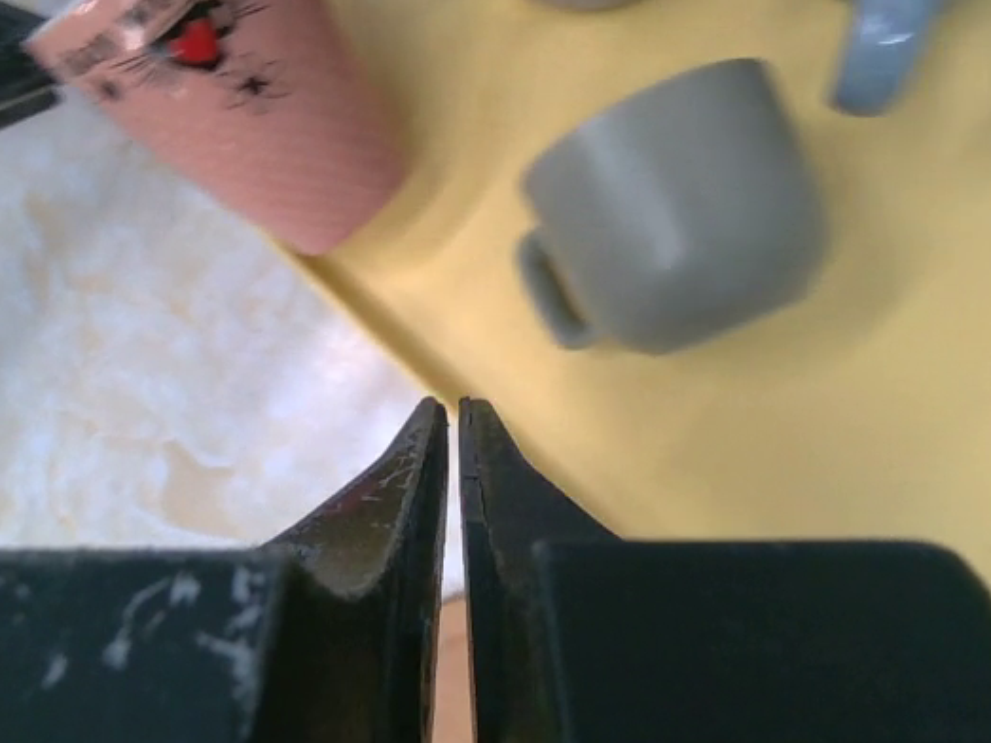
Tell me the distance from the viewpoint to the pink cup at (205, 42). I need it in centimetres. 16.9 centimetres
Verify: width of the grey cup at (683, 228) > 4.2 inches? No
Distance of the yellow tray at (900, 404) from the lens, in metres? 0.193 metres
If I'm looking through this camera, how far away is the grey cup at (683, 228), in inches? 6.0 inches
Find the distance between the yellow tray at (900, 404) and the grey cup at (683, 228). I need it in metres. 0.090 metres
